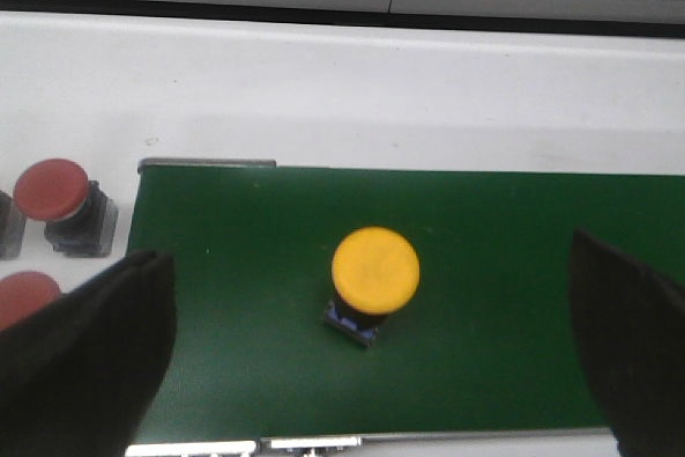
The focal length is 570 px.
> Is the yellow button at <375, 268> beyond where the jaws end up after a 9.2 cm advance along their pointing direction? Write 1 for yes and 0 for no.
1
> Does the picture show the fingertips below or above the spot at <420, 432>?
above
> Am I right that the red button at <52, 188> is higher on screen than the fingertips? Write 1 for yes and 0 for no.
1
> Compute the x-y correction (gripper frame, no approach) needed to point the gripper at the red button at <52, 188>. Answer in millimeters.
left: 172 mm / down: 56 mm
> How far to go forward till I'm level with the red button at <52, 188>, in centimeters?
19.6 cm
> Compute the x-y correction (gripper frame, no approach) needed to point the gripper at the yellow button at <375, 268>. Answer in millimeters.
right: 4 mm / down: 63 mm
